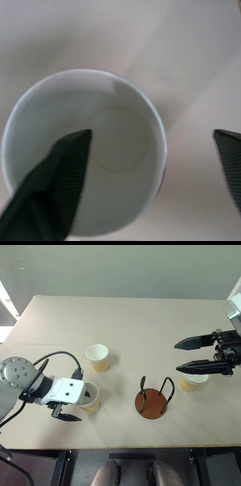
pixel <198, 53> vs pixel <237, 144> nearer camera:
Pixel <237, 144>.
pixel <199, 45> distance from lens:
16.3 cm.
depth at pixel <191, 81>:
16.4 cm.
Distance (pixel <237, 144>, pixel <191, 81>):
9.7 cm.
